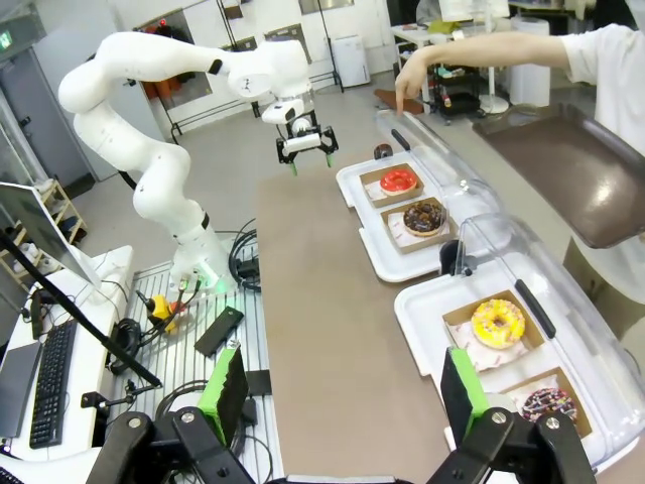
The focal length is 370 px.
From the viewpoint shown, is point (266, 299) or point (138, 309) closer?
point (266, 299)

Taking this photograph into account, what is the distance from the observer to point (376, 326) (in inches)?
26.40

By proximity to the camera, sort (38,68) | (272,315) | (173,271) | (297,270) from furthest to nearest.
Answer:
(38,68), (173,271), (297,270), (272,315)

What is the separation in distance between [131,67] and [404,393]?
32.70 inches

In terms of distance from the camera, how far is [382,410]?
0.548 m

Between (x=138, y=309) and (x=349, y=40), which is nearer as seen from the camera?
(x=138, y=309)

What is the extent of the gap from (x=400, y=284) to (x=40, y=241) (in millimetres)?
1086

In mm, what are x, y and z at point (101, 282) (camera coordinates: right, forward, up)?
(-730, 1047, -106)

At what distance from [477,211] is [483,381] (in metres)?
0.279

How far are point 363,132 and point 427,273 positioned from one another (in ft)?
8.737

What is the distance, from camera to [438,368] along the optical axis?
1.865 ft

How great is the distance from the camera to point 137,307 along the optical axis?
1.062 m

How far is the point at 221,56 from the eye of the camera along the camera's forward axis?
2.317ft

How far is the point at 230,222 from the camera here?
2.528m

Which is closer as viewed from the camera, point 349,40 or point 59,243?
point 59,243

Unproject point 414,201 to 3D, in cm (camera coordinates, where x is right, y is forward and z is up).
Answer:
(22.6, 88.2, 12.2)

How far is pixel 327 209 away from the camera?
959 mm

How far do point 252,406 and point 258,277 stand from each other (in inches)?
15.36

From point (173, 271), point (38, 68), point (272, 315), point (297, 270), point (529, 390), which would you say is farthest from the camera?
point (38, 68)

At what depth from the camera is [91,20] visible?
9.077ft

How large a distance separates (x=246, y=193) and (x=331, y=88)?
7.243 ft

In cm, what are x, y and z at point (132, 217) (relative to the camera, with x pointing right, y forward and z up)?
(-175.9, 305.4, 30.7)

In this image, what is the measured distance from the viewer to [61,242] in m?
0.818
